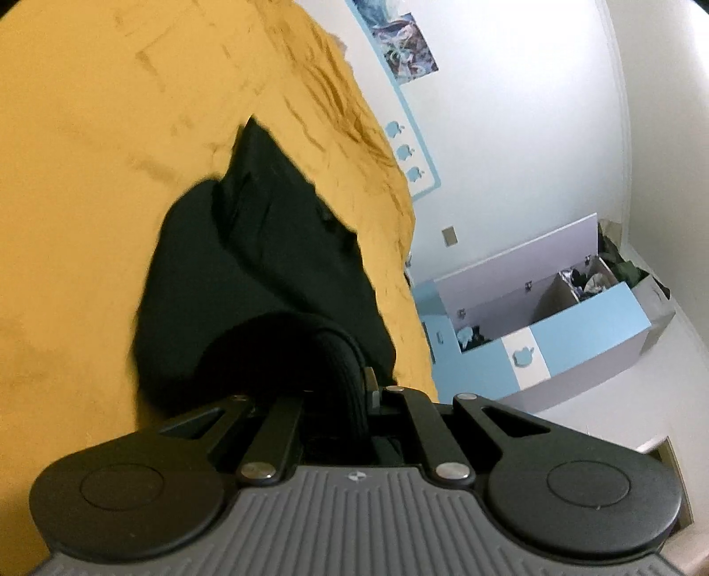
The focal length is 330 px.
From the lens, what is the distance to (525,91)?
1.75 meters

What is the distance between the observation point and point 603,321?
65.62 inches

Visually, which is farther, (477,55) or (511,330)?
(511,330)

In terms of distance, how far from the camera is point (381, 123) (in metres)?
1.91

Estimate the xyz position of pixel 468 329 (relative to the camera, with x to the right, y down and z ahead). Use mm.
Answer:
(853, 303, 2412)

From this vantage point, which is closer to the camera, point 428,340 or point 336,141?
point 336,141

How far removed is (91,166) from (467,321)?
2.53m

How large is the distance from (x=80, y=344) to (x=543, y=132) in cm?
260.5

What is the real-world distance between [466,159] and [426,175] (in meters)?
0.31

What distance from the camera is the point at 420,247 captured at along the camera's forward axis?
2.56m

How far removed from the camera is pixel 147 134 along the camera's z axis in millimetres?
259

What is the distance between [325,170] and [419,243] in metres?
1.65

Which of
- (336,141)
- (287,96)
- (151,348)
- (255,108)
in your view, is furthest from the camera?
(336,141)

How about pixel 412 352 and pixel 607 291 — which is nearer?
pixel 412 352

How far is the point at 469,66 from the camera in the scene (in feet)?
5.54

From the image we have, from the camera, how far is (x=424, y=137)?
2002mm

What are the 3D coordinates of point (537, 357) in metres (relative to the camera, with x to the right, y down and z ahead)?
(1.106, 0.416, 1.779)

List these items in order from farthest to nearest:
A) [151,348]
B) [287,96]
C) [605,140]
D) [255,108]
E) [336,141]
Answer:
1. [605,140]
2. [336,141]
3. [287,96]
4. [255,108]
5. [151,348]

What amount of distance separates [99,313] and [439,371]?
6.918 feet

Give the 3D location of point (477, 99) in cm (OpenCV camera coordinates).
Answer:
(80.4, -126.0, 182.8)

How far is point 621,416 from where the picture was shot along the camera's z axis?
66.22 inches

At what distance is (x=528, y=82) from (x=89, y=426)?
2541 millimetres

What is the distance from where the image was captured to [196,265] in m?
0.28
